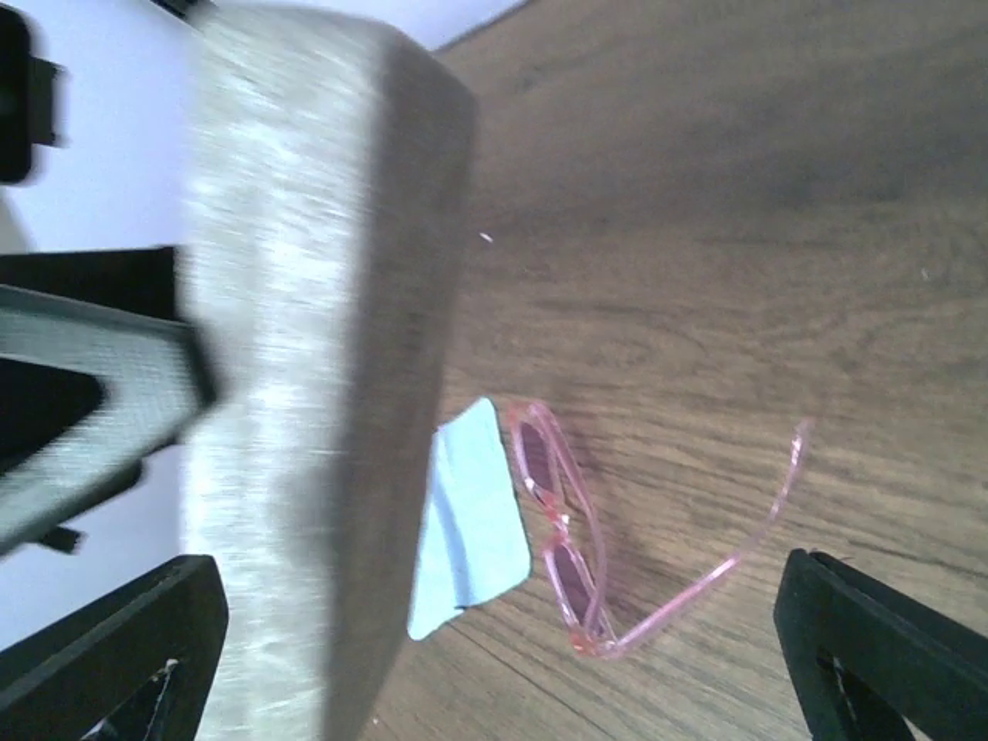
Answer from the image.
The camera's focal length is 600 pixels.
What's the left-right separation from the fingertips to the light blue cloth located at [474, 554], in centimetres? Leave out the unit. Use signs: + is right.
-1.6

Give me the range from the camera to the light blue cloth. Report lengths in centimetres. Leave out the unit.
40.1

